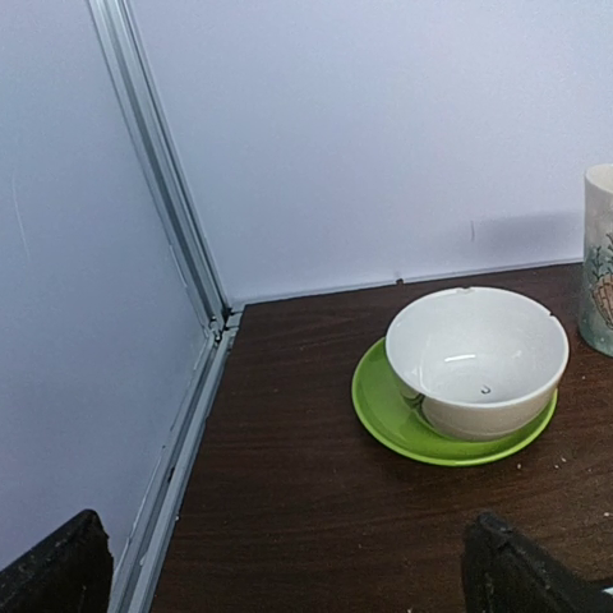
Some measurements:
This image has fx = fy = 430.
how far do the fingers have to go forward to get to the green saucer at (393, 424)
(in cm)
16.4 cm
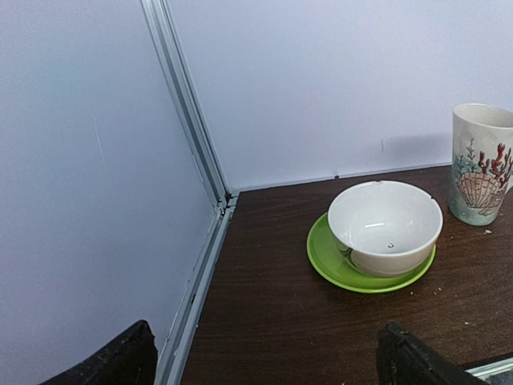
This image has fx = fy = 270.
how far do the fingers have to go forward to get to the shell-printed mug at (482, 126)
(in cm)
16.1 cm
